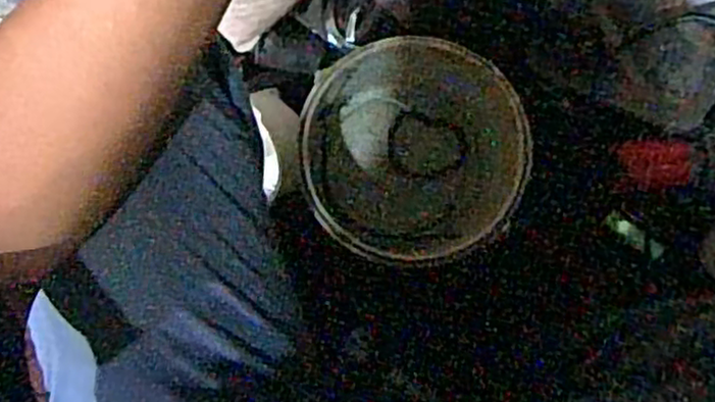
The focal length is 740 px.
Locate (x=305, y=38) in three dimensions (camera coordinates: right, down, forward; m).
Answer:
(-0.053, -0.161, 0.734)

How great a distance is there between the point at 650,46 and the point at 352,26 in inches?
10.92

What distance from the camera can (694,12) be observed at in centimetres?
69.6

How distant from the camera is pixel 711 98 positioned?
0.70m

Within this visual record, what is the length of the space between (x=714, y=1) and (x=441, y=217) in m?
0.30

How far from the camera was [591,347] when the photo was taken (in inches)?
29.88

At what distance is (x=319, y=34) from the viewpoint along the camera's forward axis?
738 millimetres

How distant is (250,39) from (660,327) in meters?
0.48

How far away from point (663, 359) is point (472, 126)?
28.4 cm

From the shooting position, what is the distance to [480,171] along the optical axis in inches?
29.57

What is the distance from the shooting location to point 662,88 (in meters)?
0.72

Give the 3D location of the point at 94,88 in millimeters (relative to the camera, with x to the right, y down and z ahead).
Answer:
(-104, -45, 281)

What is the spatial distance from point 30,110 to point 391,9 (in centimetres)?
52.5

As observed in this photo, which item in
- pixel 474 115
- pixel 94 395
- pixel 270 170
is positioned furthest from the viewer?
pixel 474 115

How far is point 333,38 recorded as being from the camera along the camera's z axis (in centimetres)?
74.2

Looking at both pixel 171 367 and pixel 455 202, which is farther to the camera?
pixel 455 202

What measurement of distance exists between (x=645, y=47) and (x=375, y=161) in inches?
10.67

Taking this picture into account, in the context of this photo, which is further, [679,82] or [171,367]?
[679,82]

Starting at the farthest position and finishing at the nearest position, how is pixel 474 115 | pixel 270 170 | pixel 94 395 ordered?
pixel 474 115, pixel 270 170, pixel 94 395

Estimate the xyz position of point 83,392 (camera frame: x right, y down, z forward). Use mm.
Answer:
(-163, 114, 418)

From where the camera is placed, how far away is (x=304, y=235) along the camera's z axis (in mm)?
720

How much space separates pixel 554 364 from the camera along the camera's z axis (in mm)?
767
